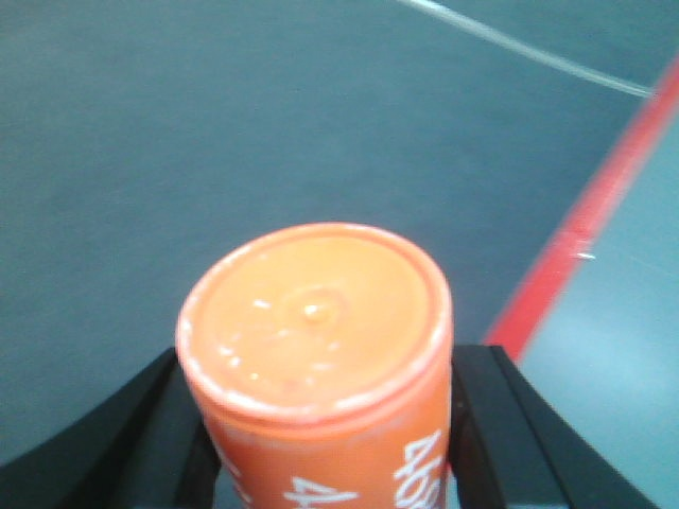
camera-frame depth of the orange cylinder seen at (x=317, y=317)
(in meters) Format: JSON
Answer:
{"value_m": 0.091}
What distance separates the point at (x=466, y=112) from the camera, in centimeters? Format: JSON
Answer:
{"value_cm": 64.8}
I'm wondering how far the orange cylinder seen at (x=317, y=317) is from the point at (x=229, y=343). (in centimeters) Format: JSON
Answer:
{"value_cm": 1.5}
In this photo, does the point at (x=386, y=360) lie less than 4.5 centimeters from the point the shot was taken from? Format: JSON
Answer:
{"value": false}
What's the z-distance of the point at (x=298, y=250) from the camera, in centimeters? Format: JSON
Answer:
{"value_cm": 10.3}
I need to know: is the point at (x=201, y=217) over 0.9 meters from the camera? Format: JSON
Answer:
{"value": false}
